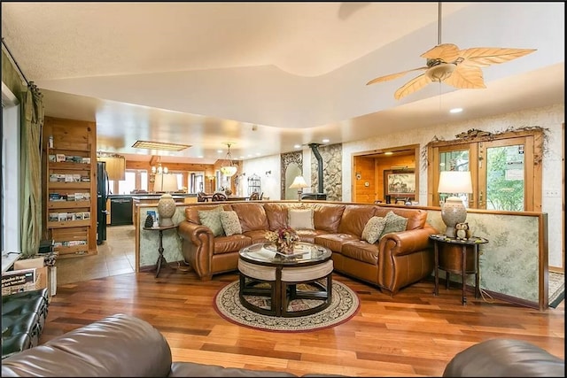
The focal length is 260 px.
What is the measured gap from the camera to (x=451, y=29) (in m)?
2.51

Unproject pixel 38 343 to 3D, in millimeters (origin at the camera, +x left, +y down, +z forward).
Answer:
(1839, 1157, 1971)

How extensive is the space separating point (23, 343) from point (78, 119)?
4.19 metres

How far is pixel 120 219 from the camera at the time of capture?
26.6 feet

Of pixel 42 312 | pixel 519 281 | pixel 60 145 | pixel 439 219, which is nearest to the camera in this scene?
pixel 42 312

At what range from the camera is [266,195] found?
9578 mm

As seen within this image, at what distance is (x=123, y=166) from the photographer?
991 cm

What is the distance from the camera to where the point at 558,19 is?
1020 millimetres

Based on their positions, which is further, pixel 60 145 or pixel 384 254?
pixel 60 145

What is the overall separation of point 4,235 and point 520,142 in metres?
6.70

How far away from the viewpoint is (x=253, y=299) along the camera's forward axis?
112 inches

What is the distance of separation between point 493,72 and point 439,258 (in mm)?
2098

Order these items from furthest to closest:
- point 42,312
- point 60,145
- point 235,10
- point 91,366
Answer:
1. point 60,145
2. point 42,312
3. point 235,10
4. point 91,366

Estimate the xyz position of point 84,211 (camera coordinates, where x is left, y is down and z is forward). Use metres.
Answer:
(3.49, 0.39, 4.60)

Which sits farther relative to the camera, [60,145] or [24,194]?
[60,145]

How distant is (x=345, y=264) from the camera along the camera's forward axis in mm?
3520

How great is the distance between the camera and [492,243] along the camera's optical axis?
302 centimetres

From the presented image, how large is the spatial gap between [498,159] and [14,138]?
6473mm

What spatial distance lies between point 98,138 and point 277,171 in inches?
197

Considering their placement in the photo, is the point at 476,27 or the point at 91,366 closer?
the point at 91,366

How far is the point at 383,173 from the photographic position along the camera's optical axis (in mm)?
7930

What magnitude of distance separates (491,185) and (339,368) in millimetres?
4161

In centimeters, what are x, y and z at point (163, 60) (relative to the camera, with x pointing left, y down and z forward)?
(145, -155, 317)
